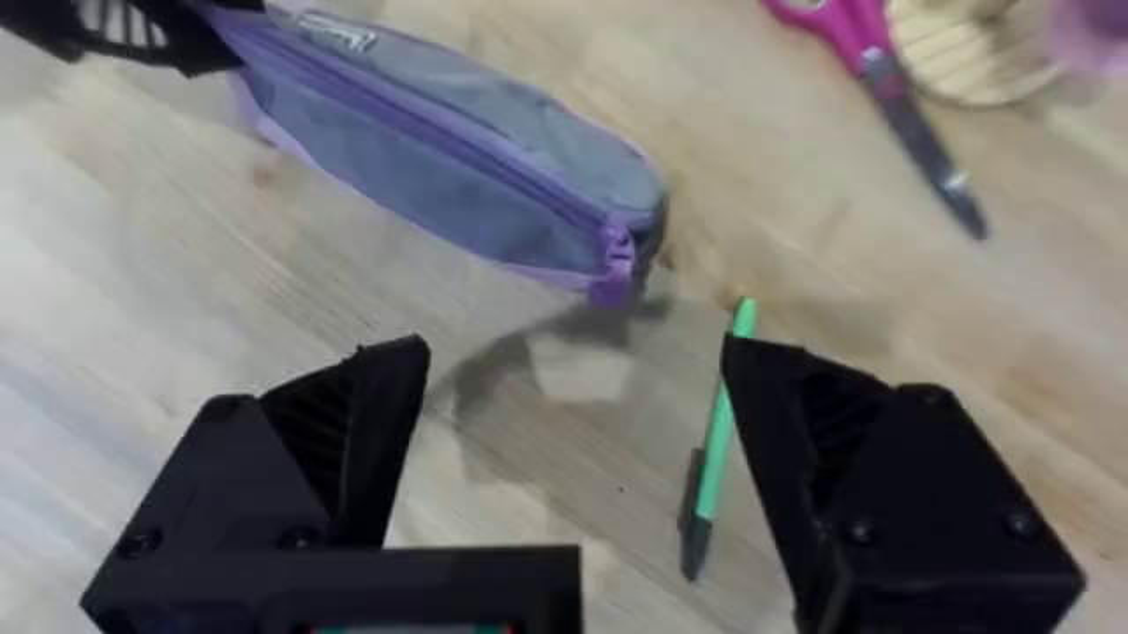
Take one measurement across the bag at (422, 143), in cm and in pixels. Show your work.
Real size: about 7.6 cm
Edges: (393, 208), (462, 57)
Apparent size = sqrt((462 - 393)^2 + (208 - 57)^2) = 166 px
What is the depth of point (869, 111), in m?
0.338
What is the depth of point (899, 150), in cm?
33.8
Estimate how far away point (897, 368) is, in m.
0.335
